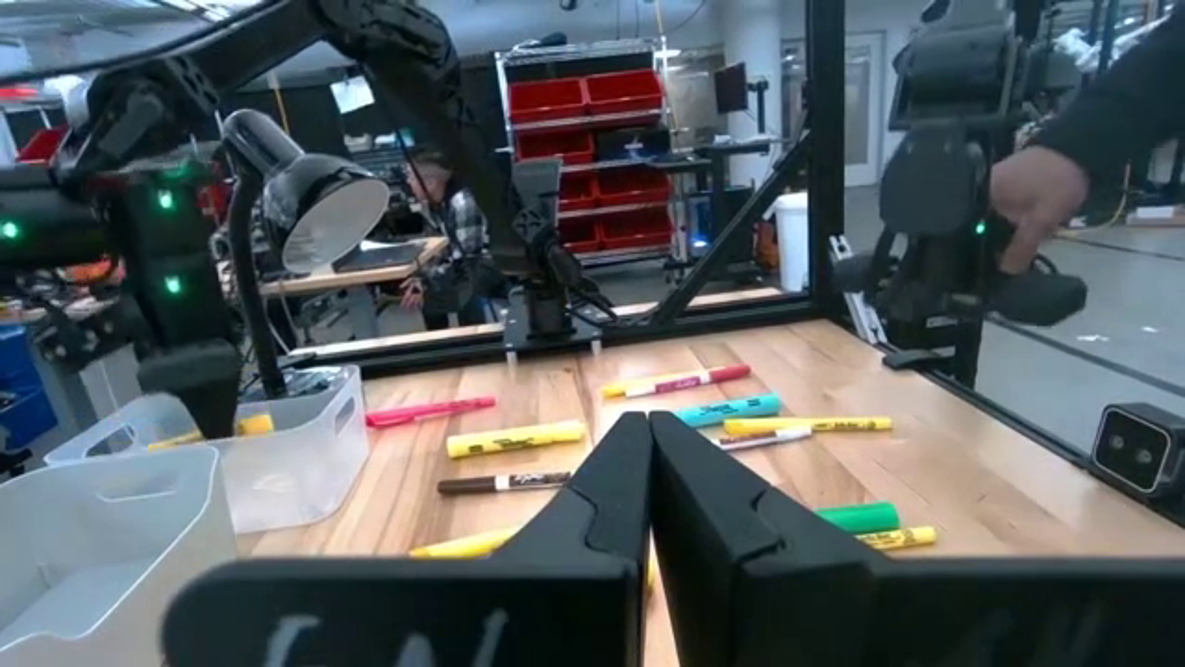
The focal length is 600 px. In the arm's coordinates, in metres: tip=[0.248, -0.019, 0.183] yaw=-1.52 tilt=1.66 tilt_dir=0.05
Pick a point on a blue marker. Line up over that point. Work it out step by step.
Blue marker: at (760, 406)
Going straight down, the gripper lands: below the picture
Offset right in the picture ≈ 0.118 m
Offset up in the picture ≈ 0.403 m
Picture right, in the arm's axes = (cos(yaw), sin(yaw)) = (cos(-1.52), sin(-1.52)) = (0.051, -0.999)
Picture up, in the arm's axes = (-sin(yaw), cos(yaw)) = (0.999, 0.051)
Move = offset right × picture right + offset up × picture up = 0.118 × (0.051, -0.999) + 0.403 × (0.999, 0.051) = (0.409, -0.097) m
New position = tip + move = (0.248, -0.019) + (0.409, -0.097) = (0.657, -0.116) m
Length of the move = √(0.409² + (-0.097)²) = 0.420 m
Lined up before moving (within 0.02 m)? 0.420 ≥ 0.02, so no
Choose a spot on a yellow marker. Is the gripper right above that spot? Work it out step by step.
Yellow marker: at (532, 436)
Going straight down, the gripper lands: below the picture
Offset right in the picture ≈ -0.086 m
Offset up in the picture ≈ 0.388 m
Picture right, in the arm's axes = (cos(yaw), sin(yaw)) = (cos(-1.52), sin(-1.52)) = (0.051, -0.999)
Picture up, in the arm's axes = (-sin(yaw), cos(yaw)) = (0.999, 0.051)
Move = offset right × picture right + offset up × picture up = -0.086 × (0.051, -0.999) + 0.388 × (0.999, 0.051) = (0.383, 0.106) m
New position = tip + move = (0.248, -0.019) + (0.383, 0.106) = (0.631, 0.087) m
Length of the move = √(0.383² + 0.106²) = 0.397 m
Lined up (within 0.02 m)? 0.397 ≥ 0.02, so no
